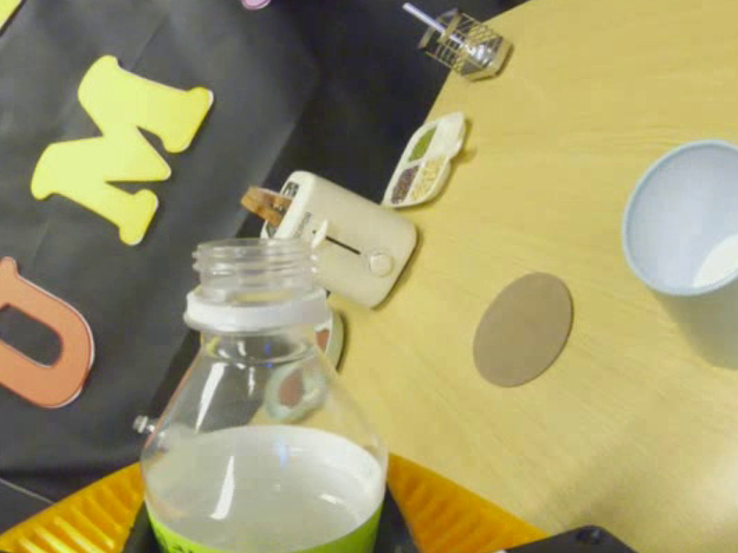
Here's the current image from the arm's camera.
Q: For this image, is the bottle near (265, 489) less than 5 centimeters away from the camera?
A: no
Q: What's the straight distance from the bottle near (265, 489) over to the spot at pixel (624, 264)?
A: 31.2 centimeters
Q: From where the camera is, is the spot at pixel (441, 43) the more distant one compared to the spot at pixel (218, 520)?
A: yes
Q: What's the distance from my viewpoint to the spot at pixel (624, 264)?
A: 29.9 centimeters
